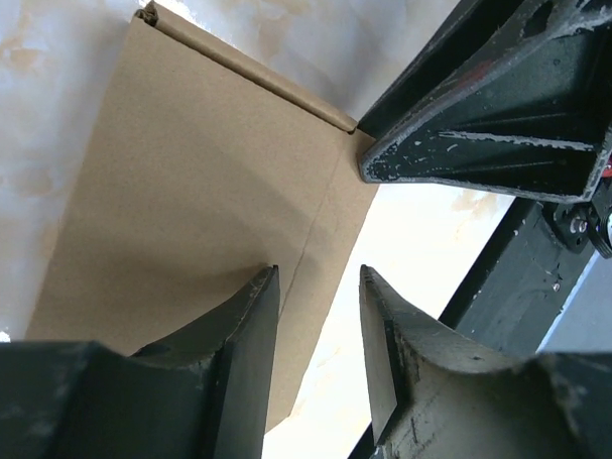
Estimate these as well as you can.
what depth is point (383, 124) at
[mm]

165

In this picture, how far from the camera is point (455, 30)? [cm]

13.5

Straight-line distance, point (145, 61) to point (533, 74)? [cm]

11.3

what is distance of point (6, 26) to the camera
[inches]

4.5

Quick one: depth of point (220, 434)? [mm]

67

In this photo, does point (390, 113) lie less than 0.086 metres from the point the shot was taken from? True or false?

False

